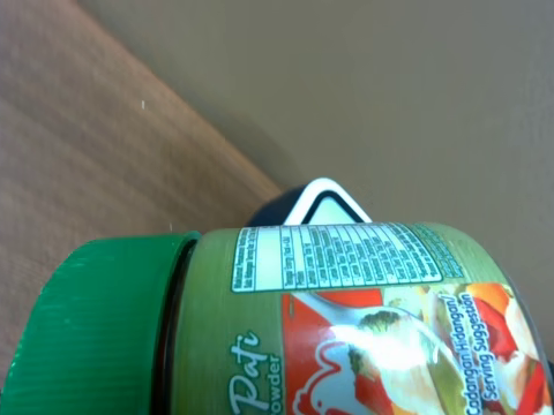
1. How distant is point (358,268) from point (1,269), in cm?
20 cm
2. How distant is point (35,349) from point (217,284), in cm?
3 cm
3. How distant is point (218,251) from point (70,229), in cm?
19 cm
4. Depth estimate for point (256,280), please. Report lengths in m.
0.07 m
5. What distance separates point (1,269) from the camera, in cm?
20 cm
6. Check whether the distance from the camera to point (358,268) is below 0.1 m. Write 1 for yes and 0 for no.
1
